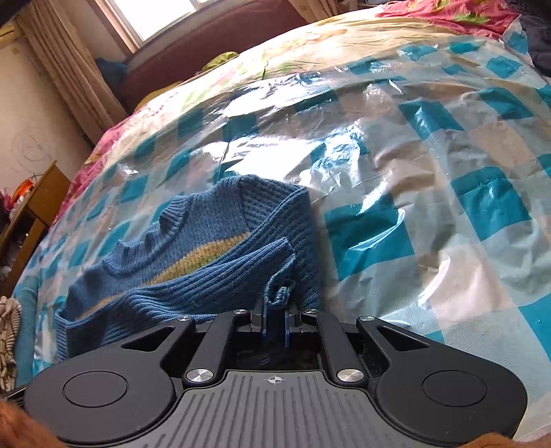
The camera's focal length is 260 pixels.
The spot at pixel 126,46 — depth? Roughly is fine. 1.50 m
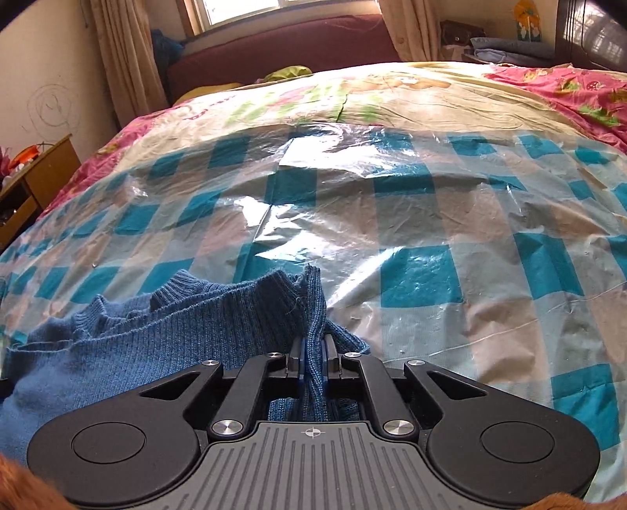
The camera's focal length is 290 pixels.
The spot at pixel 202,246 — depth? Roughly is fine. 0.26 m
